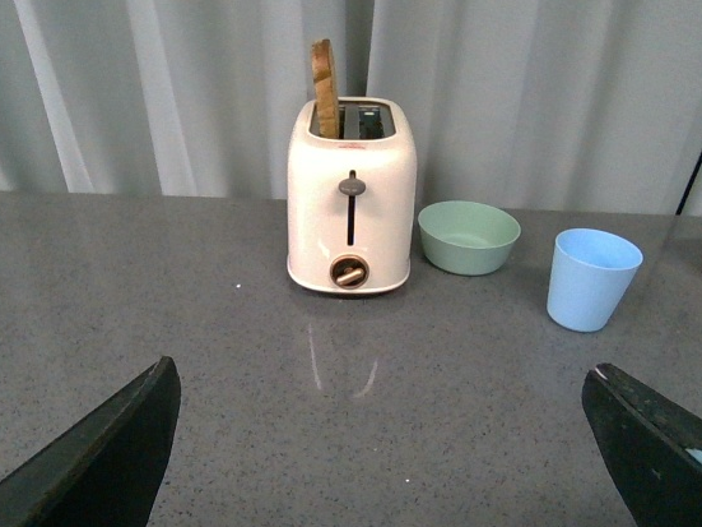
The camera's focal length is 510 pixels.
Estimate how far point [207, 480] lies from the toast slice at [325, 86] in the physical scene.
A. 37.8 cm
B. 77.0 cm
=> A
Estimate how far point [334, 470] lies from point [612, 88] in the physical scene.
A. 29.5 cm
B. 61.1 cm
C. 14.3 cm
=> B
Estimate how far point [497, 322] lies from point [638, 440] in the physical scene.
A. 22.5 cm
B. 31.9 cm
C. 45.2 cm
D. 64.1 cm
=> C
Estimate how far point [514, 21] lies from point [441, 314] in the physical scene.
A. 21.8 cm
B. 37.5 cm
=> B
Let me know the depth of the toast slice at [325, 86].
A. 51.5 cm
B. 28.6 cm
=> A
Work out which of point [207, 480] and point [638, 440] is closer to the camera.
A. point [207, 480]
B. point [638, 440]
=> B
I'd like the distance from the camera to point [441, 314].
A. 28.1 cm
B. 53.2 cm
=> B
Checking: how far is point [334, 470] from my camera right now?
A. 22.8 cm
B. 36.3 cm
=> B
